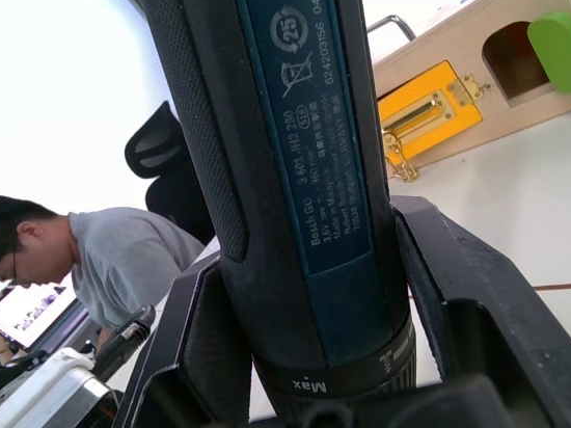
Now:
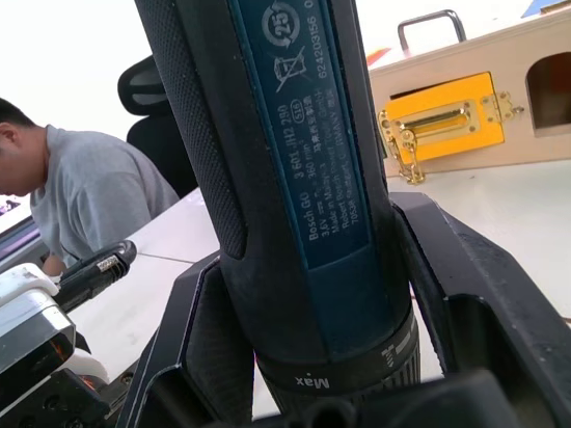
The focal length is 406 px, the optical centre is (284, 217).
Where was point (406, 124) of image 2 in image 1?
[385, 128]
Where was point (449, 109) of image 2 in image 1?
[420, 104]
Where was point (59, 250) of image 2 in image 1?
[107, 324]
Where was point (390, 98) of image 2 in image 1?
hidden
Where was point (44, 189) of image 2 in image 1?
[81, 272]
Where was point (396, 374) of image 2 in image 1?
on the gripper
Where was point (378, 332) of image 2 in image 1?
on the gripper
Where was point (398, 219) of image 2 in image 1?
on the gripper
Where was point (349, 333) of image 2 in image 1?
on the gripper
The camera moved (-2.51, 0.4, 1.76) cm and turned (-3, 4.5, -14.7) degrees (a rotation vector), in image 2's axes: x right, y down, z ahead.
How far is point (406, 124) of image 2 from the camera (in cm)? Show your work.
Same point in image 1: (385, 128)
Lens distortion: small
Without the rotation = (385, 128) rotated by (3, -4.5, 14.7) degrees = (375, 132)
Disparity in x = 375 - 406 = -31 px
Pixels from centre = 375 - 284 = 91 px
Depth = (focal length * move right - pixels from centre * move ahead) / disparity = (406 * (-2.51) - 91 * 1.76) / (-31) = (-1019.06 - 160.16) / (-31) = -1179.22 / (-31) = 38.0 cm
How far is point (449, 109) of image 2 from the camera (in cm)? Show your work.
Same point in image 1: (420, 104)
Lens distortion: small
Without the rotation = (420, 104) rotated by (3, -4.5, 14.7) degrees = (414, 118)
Disparity in x = 414 - 449 = -35 px
Pixels from centre = 414 - 284 = 130 px
Depth = (focal length * move right - pixels from centre * move ahead) / disparity = (406 * (-2.51) - 130 * 1.76) / (-35) = (-1019.06 - 228.8) / (-35) = -1247.86 / (-35) = 35.7 cm
